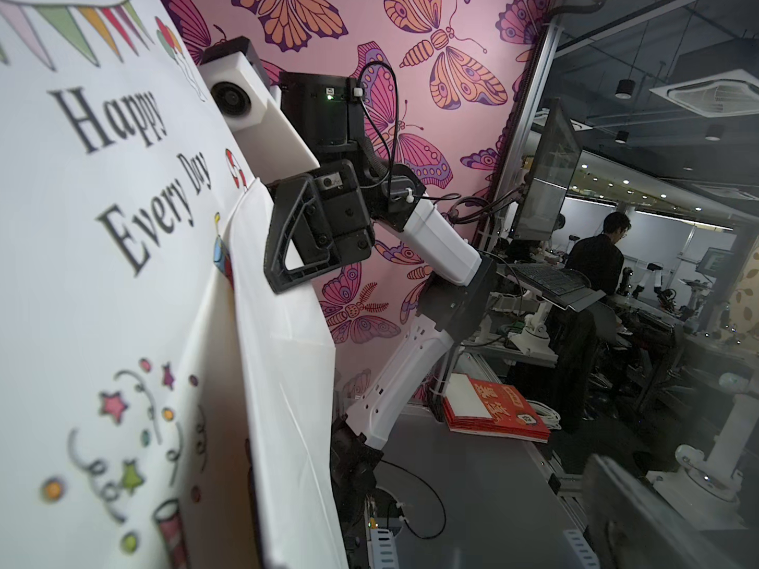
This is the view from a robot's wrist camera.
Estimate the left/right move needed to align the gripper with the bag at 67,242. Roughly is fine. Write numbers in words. three inches to the left
